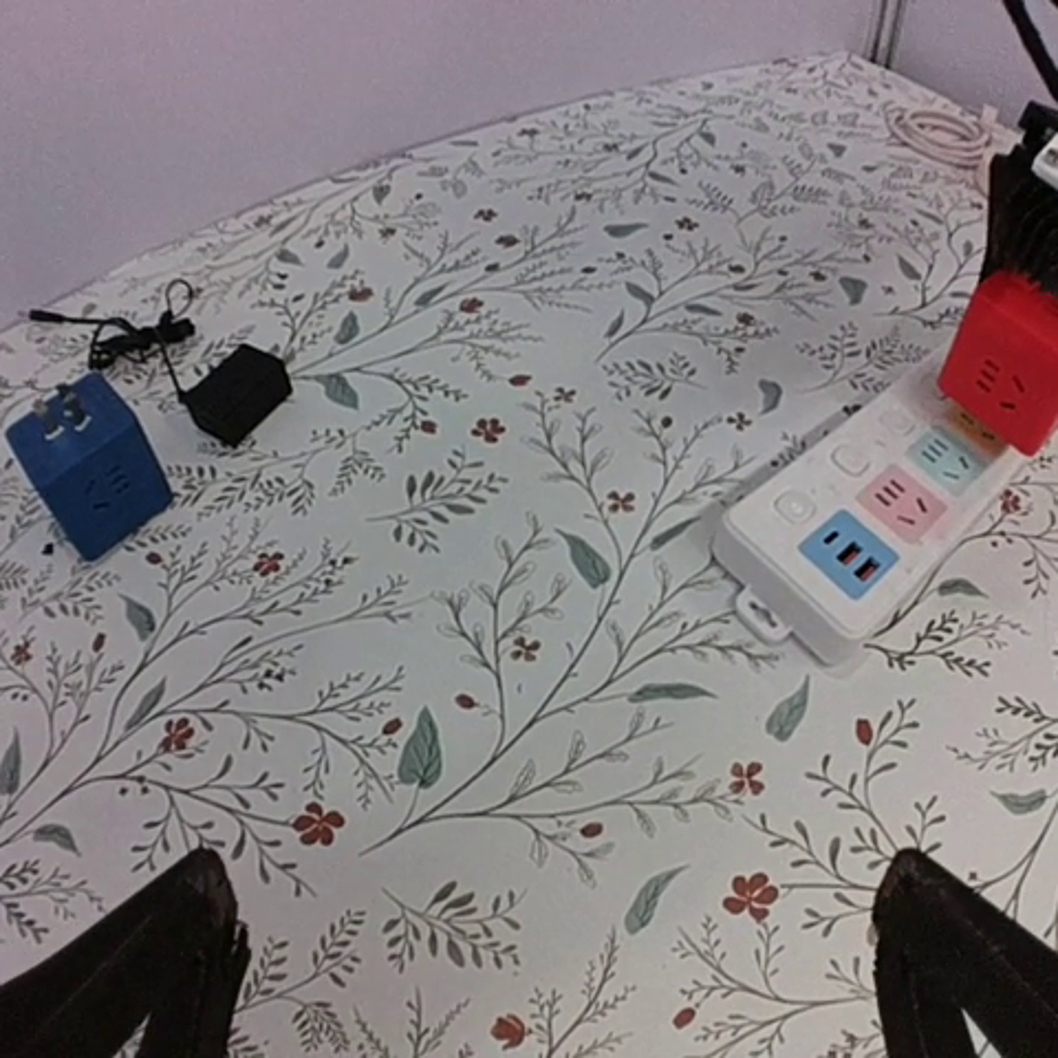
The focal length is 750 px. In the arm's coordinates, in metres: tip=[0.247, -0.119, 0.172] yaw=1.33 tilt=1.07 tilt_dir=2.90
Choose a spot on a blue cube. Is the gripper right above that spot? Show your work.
Blue cube: at (82, 450)
Going straight down, the gripper lands at: (556, 965)
Gap right in the picture ≈ -0.218 m
Gap up in the picture ≈ 0.189 m
Picture right, in the arm's axes = (cos(yaw), sin(yaw)) = (cos(1.33), sin(1.33)) = (0.238, 0.971)
Picture up, in the arm's axes = (-sin(yaw), cos(yaw)) = (-0.971, 0.238)
Move = gap right · picture right + gap up · picture up = -0.218 · (0.238, 0.971) + 0.189 · (-0.971, 0.238) = (-0.235, -0.167) m
New position = tip + move = (0.247, -0.119) + (-0.235, -0.167) = (0.012, -0.286) m
Length of the move = √((-0.235)² + (-0.167)²) = 0.288 m
Lined up (within 0.02 m)? 0.288 ≥ 0.02, so no
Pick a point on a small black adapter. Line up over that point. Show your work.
Small black adapter: at (247, 384)
Going straight down, the gripper lands at: (556, 965)
Gap right in the picture ≈ -0.164 m
Gap up in the picture ≈ 0.264 m
Picture right, in the arm's axes = (cos(yaw), sin(yaw)) = (cos(1.33), sin(1.33)) = (0.238, 0.971)
Picture up, in the arm's axes = (-sin(yaw), cos(yaw)) = (-0.971, 0.238)
Move = gap right · picture right + gap up · picture up = -0.164 · (0.238, 0.971) + 0.264 · (-0.971, 0.238) = (-0.295, -0.096) m
New position = tip + move = (0.247, -0.119) + (-0.295, -0.096) = (-0.048, -0.215) m
Length of the move = √((-0.295)² + (-0.096)²) = 0.310 m
Lined up to begin with (within 0.02 m)? 0.310 ≥ 0.02, so no
